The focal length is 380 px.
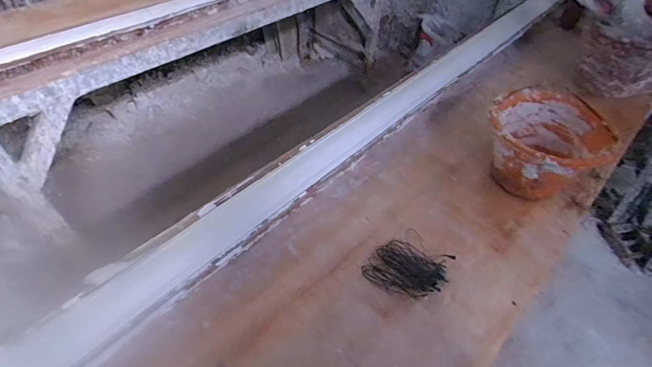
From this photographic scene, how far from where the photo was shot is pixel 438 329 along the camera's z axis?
65.2 cm

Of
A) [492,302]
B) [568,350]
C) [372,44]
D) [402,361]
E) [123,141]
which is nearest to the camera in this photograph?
[402,361]

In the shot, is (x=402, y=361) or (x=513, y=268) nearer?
(x=402, y=361)

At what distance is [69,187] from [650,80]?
2.532m

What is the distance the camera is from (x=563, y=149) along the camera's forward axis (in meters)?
0.887

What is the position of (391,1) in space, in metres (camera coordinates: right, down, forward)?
(0.439, -1.222, 2.558)

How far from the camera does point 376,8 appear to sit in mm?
2182

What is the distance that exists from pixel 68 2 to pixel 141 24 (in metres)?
0.492

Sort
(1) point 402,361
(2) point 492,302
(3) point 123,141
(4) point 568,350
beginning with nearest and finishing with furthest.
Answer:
(1) point 402,361 → (2) point 492,302 → (4) point 568,350 → (3) point 123,141

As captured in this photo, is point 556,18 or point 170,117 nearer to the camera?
point 556,18

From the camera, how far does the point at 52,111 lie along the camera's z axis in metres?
1.196

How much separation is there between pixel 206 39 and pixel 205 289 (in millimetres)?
1114

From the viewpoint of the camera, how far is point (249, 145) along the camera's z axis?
258.3 cm

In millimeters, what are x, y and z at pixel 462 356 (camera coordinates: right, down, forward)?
(224, 285, 627)

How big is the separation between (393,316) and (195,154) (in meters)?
2.049

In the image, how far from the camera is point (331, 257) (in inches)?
29.96

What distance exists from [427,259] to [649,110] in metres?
1.118

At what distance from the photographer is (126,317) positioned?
0.626 metres

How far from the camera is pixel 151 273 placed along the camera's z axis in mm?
668

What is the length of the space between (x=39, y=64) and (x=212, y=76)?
4.898ft

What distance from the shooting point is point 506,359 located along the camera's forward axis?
4.373 feet

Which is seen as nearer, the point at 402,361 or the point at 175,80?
the point at 402,361

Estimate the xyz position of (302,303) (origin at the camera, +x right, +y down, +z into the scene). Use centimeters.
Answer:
(-4.4, 21.8, 69.7)
